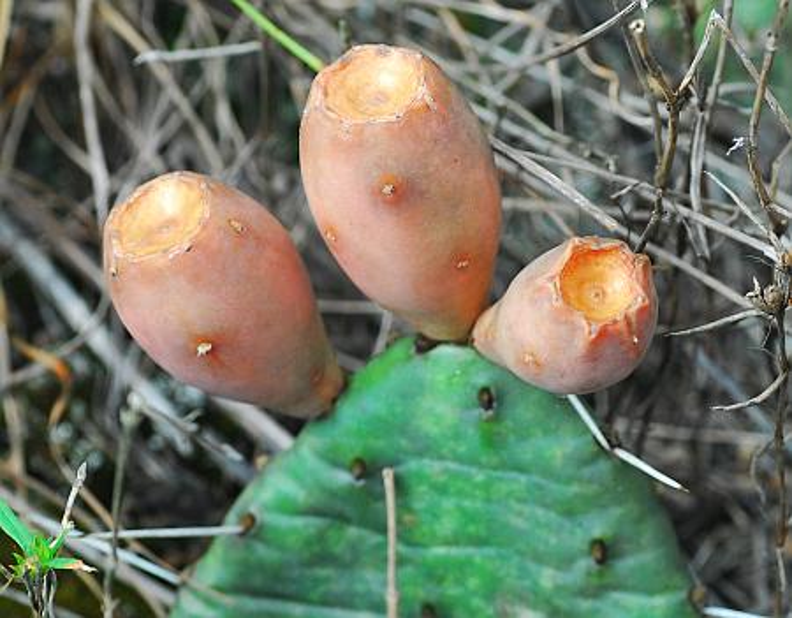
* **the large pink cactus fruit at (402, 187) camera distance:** 30.0 cm
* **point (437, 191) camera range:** 30.4 cm
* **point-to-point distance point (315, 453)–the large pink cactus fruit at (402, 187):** 6.6 cm
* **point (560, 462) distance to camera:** 33.0 cm
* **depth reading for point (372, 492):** 34.6 cm
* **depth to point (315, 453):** 34.6 cm
